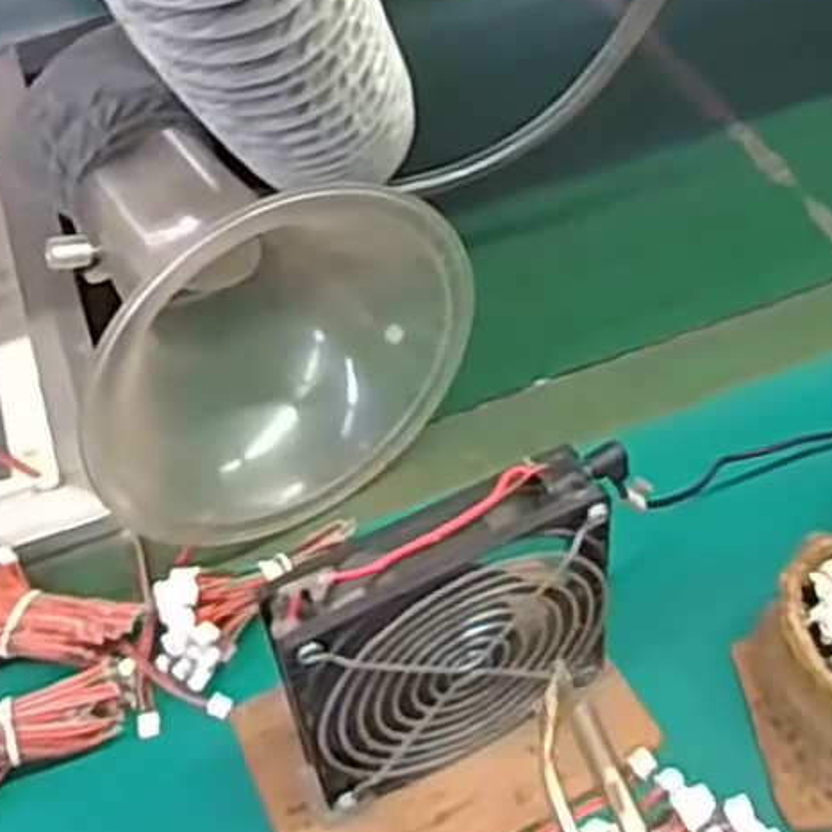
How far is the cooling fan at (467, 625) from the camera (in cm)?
41.7
